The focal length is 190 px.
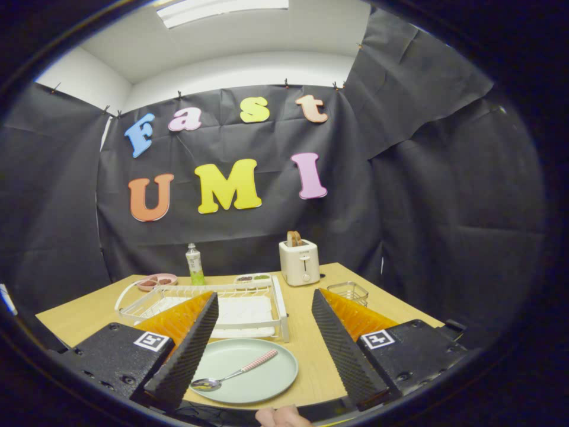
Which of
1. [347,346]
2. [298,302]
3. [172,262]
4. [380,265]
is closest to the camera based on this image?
[347,346]

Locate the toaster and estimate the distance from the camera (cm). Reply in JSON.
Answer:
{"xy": [300, 263], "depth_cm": 66.8}

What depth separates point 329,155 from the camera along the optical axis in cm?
108.8

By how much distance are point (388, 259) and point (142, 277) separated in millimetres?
1413

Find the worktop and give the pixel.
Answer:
(314,362)

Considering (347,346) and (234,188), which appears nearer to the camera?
(347,346)

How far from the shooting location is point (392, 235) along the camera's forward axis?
95.8cm

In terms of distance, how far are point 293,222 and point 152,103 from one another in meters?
1.437

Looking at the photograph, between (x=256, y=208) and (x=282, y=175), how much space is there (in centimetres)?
25.5

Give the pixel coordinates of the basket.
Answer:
(348, 292)

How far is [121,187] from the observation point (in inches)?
33.26

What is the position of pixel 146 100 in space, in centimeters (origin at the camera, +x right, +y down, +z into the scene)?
(-104.8, -105.2, 92.1)

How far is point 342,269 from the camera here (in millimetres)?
792

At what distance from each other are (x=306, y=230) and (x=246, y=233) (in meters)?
0.327

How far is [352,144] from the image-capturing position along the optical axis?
1.121 metres

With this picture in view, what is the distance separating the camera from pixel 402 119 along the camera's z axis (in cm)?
68.7

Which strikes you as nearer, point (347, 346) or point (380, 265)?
point (347, 346)

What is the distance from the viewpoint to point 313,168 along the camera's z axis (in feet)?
3.554

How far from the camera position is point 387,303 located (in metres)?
0.399

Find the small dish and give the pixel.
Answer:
(157,281)

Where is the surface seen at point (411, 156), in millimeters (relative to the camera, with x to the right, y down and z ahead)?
(611, -313, 720)

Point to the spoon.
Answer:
[234, 375]

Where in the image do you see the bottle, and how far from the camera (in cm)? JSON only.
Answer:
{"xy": [195, 265], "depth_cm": 69.5}
